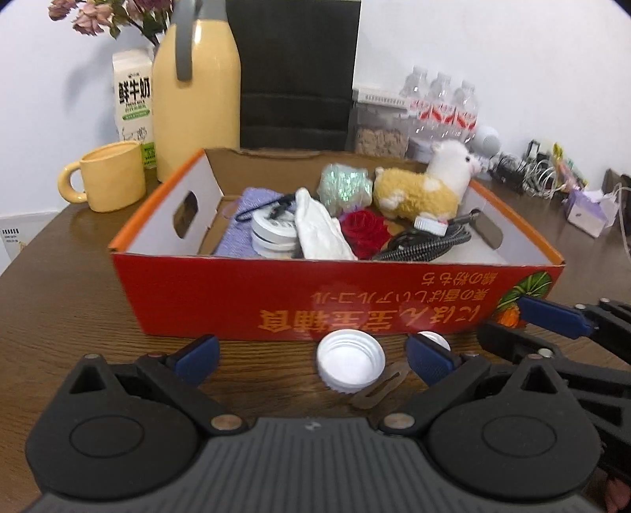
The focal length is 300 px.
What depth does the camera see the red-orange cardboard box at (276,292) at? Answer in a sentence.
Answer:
The red-orange cardboard box at (276,292) has a depth from the camera of 16.0 centimeters.
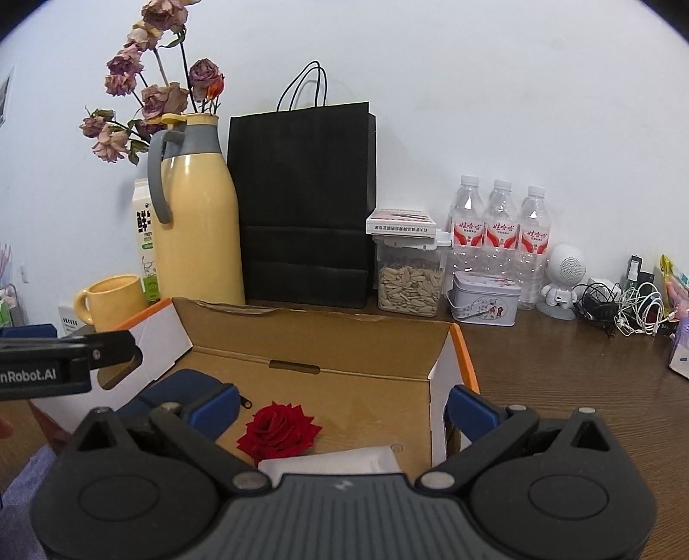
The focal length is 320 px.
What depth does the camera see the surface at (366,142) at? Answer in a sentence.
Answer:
The surface at (366,142) has a depth from the camera of 42.1 centimeters.
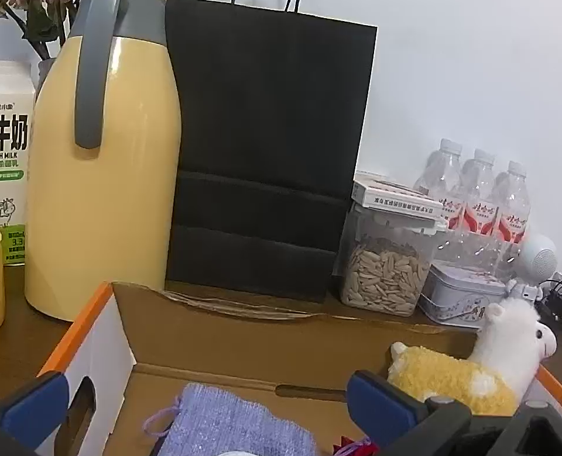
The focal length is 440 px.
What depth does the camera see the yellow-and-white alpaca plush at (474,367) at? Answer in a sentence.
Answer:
The yellow-and-white alpaca plush at (474,367) has a depth from the camera of 27.7 centimeters.
